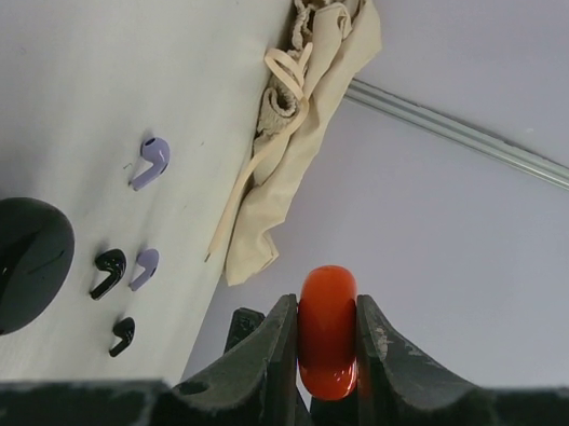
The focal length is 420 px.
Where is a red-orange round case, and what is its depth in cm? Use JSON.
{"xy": [327, 335], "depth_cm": 13.7}
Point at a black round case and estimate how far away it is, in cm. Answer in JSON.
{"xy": [17, 266], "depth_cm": 13.2}
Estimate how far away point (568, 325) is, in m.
0.837
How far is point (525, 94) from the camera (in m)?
0.684
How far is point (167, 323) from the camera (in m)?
0.459
